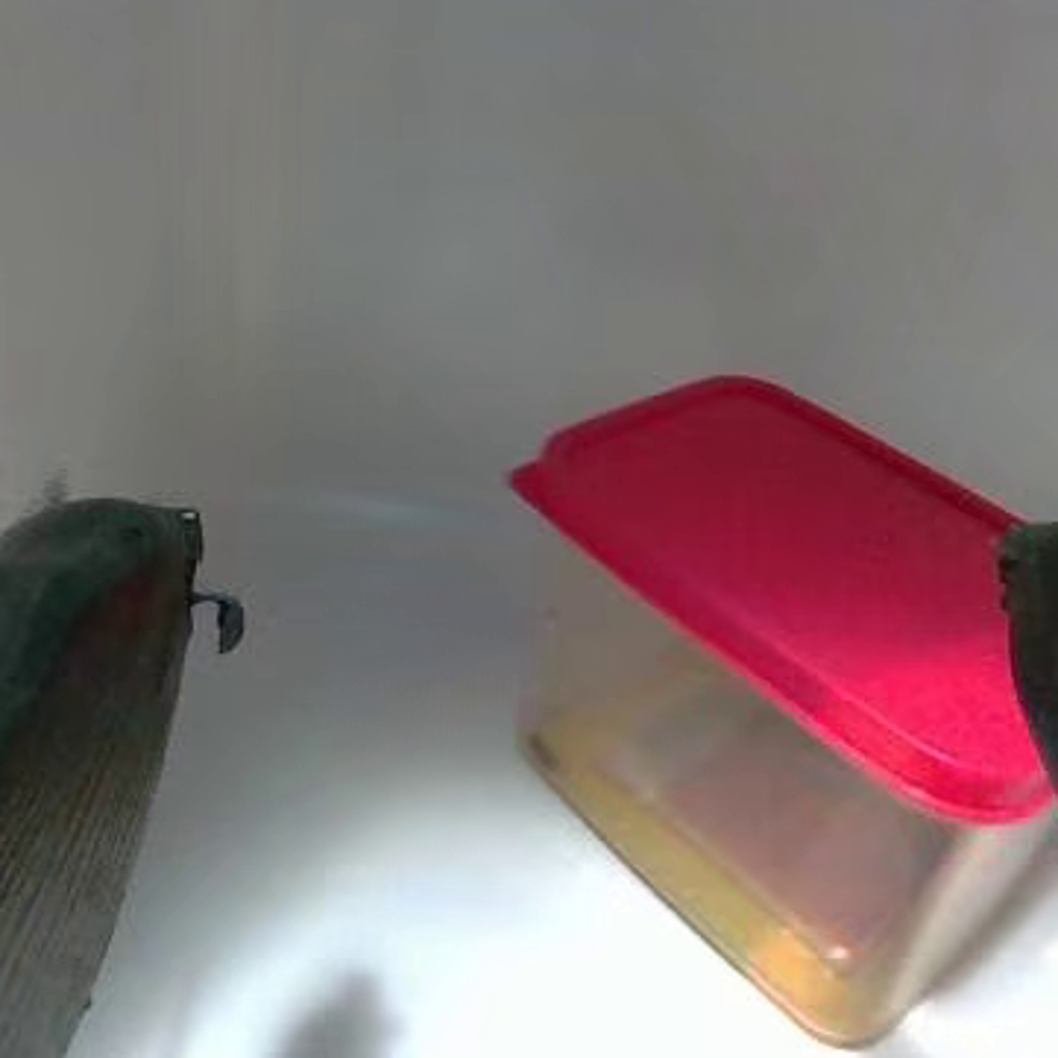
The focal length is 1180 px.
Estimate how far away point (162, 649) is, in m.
0.087
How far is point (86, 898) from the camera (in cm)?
7.4
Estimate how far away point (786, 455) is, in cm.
20.7
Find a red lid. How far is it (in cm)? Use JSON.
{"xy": [789, 537], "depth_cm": 18.7}
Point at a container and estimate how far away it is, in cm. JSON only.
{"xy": [778, 707], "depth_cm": 16.7}
